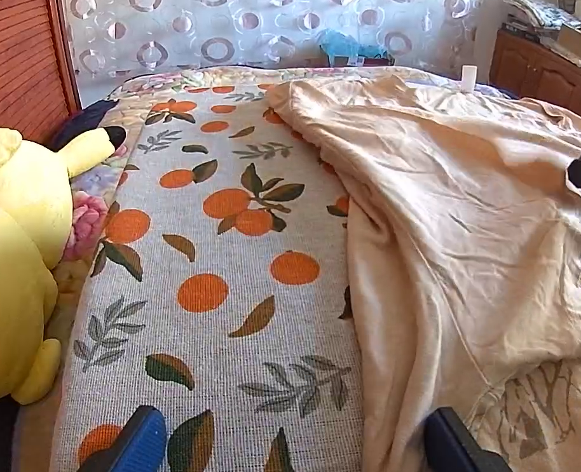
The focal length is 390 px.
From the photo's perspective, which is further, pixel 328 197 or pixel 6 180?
pixel 6 180

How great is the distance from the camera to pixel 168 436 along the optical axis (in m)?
0.102

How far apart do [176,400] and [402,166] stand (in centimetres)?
15.8

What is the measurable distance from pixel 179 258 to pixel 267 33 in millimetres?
1865

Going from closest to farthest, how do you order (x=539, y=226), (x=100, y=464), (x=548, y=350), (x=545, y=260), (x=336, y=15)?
(x=100, y=464) → (x=548, y=350) → (x=545, y=260) → (x=539, y=226) → (x=336, y=15)

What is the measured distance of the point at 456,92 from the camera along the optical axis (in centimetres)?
35.9

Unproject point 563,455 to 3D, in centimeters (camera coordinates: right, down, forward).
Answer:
(9.2, 6.7, 9.1)

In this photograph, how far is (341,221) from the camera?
18.2 centimetres

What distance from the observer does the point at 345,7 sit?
5.559 feet

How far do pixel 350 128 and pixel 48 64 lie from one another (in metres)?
0.936

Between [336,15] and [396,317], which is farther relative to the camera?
[336,15]

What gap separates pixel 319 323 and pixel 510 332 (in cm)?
7.0

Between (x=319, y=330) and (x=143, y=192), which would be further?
(x=143, y=192)

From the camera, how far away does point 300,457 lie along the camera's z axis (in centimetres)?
9.9

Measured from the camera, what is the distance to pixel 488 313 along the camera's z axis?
0.130 m

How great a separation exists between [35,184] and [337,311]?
42.3 centimetres

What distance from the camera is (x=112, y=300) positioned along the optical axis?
0.142 meters

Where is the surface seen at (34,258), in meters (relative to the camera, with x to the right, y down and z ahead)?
(-0.288, 0.011, 0.375)

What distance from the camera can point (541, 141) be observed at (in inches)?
11.21

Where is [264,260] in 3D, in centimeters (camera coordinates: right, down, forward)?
(-1.1, 1.0, 16.1)

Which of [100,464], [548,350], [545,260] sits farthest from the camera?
[545,260]

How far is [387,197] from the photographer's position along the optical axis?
0.560 ft

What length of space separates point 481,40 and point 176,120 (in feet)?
7.024
